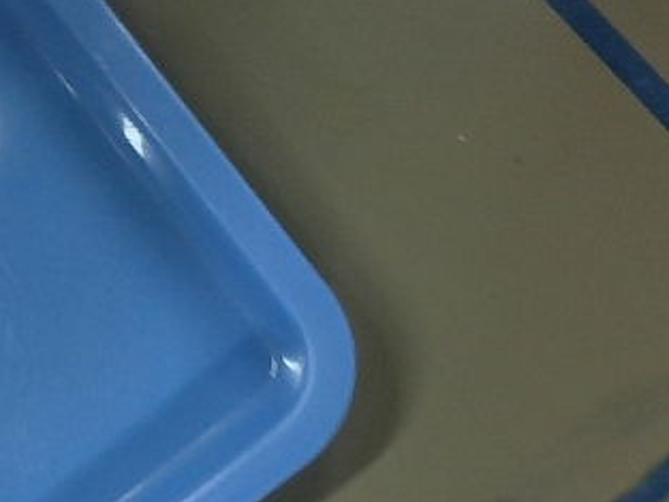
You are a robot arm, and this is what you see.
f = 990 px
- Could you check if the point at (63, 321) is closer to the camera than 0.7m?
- yes
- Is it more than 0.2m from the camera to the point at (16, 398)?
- yes
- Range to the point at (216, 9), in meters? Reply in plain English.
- Its depth is about 0.331m.
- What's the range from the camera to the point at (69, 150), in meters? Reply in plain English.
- Looks like 0.325m.
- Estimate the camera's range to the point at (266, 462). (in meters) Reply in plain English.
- Roughly 0.283m from the viewpoint.
